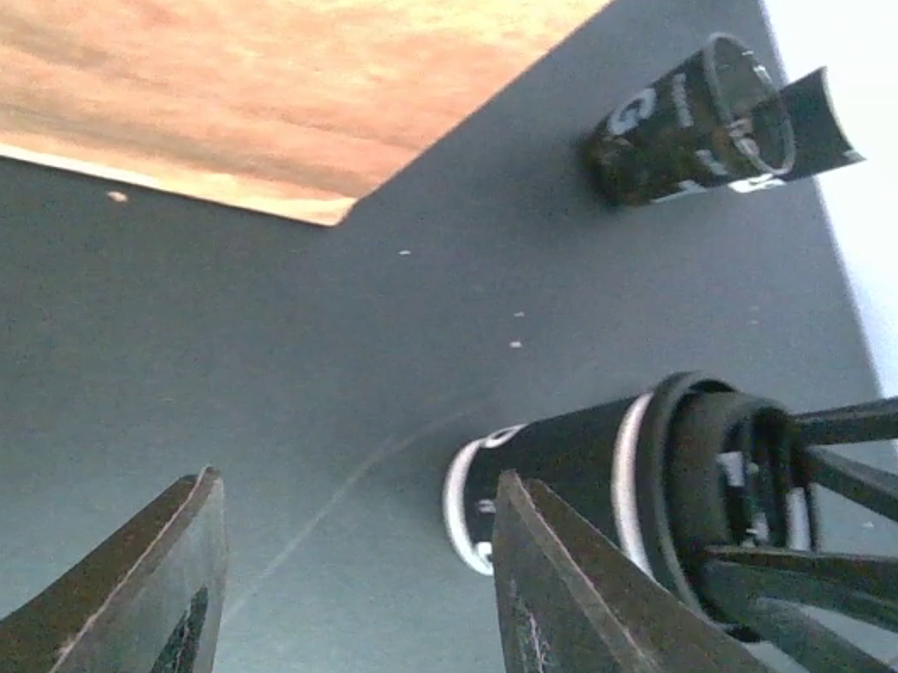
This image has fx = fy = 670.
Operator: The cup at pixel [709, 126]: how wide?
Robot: 7.1 cm
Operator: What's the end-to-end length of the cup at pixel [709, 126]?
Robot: 11.5 cm
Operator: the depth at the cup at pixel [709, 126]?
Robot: 36.0 cm
